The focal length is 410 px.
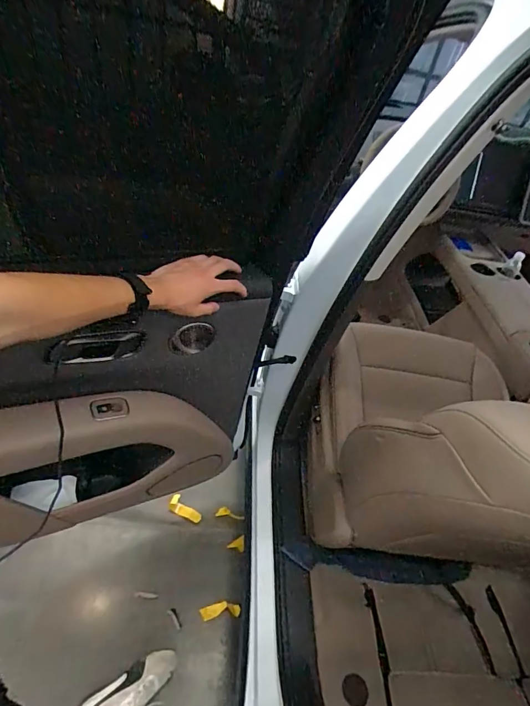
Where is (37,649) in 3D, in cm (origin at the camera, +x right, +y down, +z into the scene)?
(-63.2, 82.7, 113.4)

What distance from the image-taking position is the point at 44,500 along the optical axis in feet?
3.19

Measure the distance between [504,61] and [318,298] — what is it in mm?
506

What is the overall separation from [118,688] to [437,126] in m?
1.46

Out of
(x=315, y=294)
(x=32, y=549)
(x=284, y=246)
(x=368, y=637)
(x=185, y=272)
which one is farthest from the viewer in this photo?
(x=32, y=549)

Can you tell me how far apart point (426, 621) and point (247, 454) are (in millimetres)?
710

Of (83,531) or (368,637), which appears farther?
(83,531)

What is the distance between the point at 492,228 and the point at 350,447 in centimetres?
125.2

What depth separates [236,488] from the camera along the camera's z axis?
1482 mm

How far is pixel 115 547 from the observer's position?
1392 millimetres

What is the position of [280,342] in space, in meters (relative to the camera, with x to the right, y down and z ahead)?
(0.041, -0.027, 1.064)

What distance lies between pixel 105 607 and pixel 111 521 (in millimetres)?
267

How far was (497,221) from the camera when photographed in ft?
5.72

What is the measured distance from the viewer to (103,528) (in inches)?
55.94

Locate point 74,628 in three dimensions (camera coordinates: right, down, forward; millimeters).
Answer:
(-561, 810, 1196)

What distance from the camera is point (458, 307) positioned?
1562 millimetres

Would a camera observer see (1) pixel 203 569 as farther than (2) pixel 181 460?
Yes

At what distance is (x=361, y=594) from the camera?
42.62 inches

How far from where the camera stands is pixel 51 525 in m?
0.95

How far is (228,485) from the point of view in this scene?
4.879 ft

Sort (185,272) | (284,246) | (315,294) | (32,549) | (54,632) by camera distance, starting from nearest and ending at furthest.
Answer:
(185,272)
(284,246)
(315,294)
(54,632)
(32,549)

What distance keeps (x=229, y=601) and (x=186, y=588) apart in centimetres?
14.6

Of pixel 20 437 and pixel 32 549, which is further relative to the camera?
pixel 32 549
